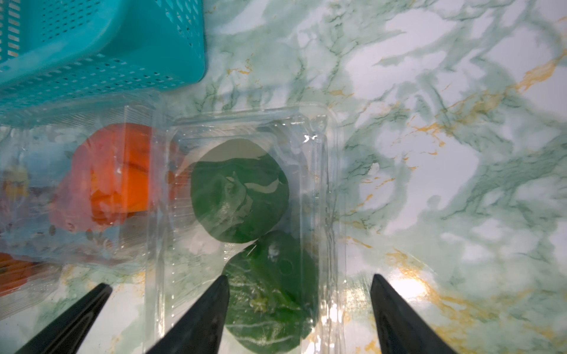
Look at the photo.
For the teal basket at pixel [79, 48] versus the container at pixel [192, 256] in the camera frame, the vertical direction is up.
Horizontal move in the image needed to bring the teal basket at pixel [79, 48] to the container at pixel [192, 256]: right.
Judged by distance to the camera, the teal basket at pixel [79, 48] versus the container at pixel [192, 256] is closer.
